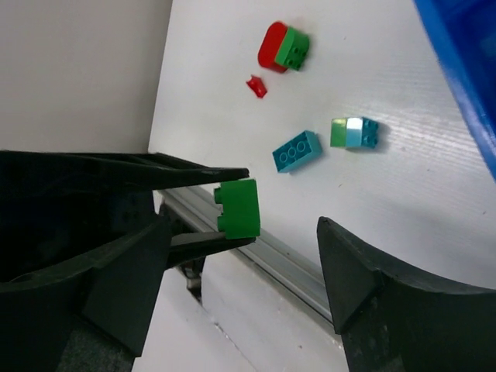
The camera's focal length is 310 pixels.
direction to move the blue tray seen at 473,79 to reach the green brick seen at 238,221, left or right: left
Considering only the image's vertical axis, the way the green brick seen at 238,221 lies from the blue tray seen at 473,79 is down.
